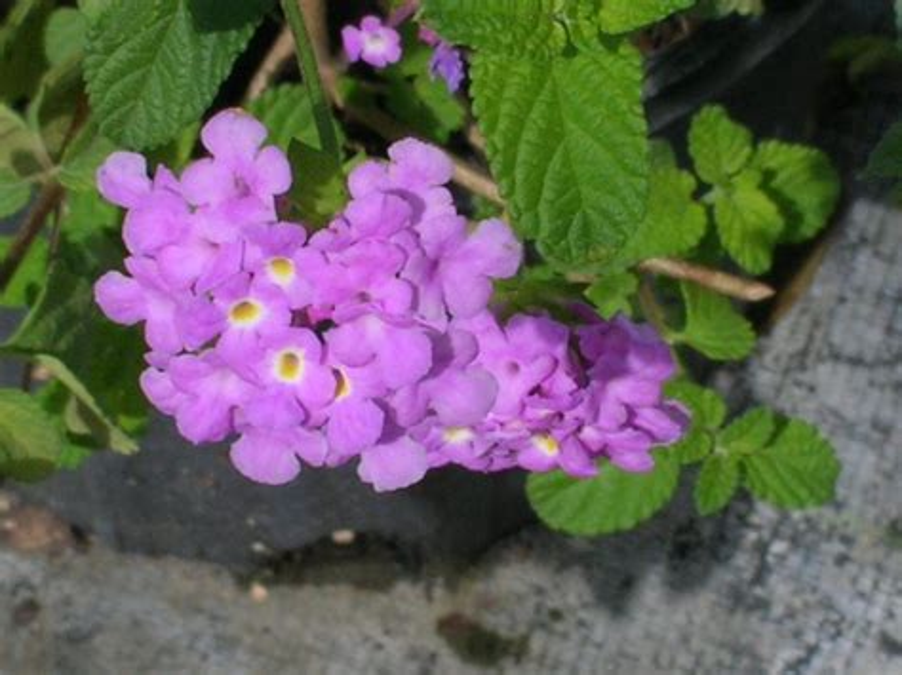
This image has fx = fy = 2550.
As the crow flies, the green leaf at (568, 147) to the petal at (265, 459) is 42 millimeters.
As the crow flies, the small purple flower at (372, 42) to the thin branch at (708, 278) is 49 millimeters.
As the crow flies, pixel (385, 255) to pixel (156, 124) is 51 millimeters.
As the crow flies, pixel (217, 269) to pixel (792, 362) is 181 millimeters.
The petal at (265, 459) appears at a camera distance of 245 millimeters.
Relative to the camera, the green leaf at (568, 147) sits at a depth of 249 millimeters.
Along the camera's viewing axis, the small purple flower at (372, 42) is 302 millimeters out.
